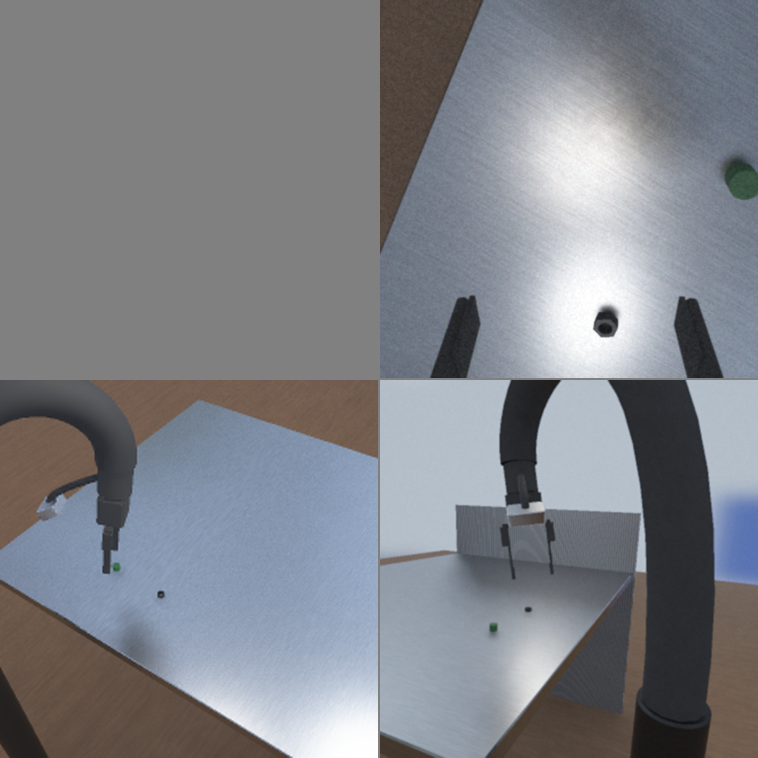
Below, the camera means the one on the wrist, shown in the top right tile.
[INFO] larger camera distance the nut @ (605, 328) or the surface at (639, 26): the nut @ (605, 328)
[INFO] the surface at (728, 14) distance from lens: 199 millimeters
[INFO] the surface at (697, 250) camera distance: 253 millimeters
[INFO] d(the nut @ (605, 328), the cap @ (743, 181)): 144 millimeters
